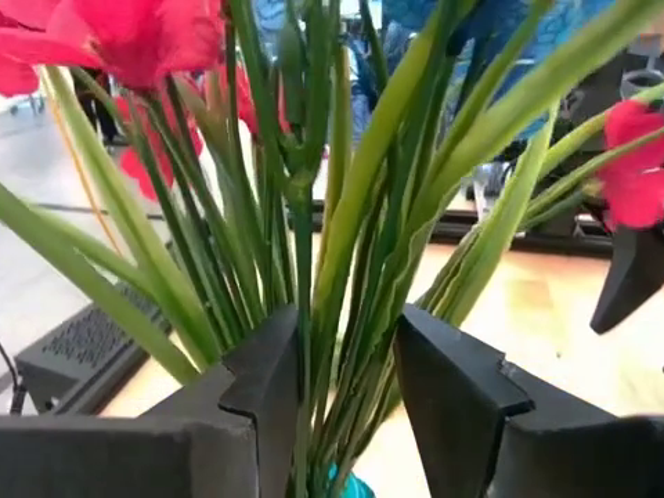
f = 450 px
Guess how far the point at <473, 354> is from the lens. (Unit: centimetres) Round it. 8 cm.
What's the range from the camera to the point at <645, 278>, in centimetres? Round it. 30 cm.
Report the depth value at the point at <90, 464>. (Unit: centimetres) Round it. 3 cm.
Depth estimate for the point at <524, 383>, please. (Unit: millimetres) 67 mm.
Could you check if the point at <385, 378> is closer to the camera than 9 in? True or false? True.
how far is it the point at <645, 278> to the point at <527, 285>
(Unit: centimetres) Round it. 19 cm.
